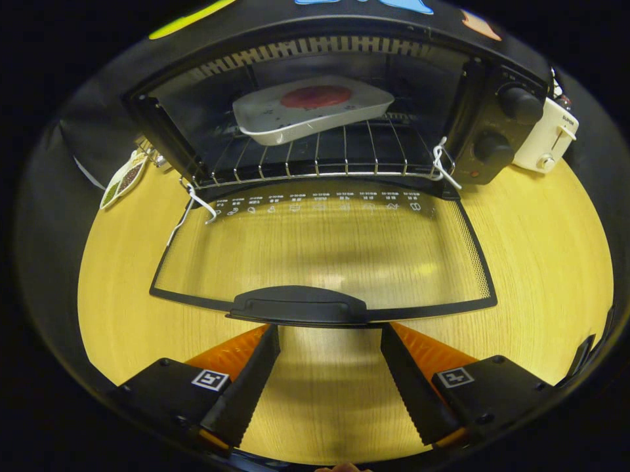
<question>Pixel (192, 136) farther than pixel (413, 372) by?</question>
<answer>3.5in</answer>
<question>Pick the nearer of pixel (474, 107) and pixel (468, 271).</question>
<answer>pixel (474, 107)</answer>
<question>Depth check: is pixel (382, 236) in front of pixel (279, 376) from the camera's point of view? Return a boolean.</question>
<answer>false</answer>
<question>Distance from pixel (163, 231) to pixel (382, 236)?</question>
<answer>10.4in</answer>
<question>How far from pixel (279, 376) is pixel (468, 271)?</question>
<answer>7.6in</answer>
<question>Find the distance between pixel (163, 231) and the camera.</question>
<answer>8.9in</answer>
